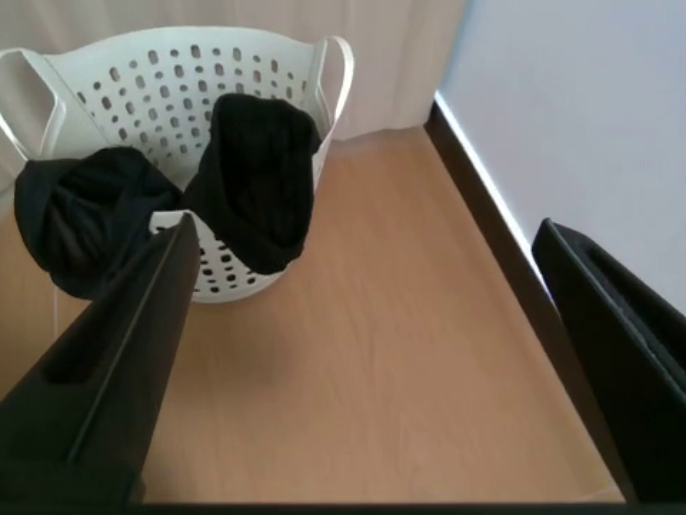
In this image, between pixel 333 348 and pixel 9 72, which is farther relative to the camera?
pixel 333 348

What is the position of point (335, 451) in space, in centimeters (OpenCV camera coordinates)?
(-1.3, 29.5, 70.4)

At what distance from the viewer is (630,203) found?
59.1cm

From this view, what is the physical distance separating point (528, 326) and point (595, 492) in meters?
0.27

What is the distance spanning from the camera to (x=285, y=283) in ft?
2.76

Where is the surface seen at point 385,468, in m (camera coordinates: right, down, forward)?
(0.063, 0.317, 0.696)

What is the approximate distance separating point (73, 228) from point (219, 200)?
0.19m

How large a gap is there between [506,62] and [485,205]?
26.5 centimetres

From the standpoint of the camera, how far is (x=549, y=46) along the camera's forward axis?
654mm

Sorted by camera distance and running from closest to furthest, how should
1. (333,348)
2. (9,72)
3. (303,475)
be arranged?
(9,72) < (303,475) < (333,348)

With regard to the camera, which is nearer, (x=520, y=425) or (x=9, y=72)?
(x=9, y=72)

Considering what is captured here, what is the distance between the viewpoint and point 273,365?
2.510ft

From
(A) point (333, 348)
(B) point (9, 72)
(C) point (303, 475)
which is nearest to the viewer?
(B) point (9, 72)

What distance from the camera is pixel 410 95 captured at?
939 millimetres

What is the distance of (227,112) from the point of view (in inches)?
22.63

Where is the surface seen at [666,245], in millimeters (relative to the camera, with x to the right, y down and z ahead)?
(385, -15, 557)

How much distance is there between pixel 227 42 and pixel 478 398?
2.299ft

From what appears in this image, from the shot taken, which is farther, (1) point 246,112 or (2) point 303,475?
(2) point 303,475

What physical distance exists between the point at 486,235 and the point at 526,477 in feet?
1.43

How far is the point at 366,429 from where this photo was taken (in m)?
0.72

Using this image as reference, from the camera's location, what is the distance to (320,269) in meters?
0.86

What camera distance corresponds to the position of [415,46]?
2.758 feet

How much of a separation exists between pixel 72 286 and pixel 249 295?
0.31 m
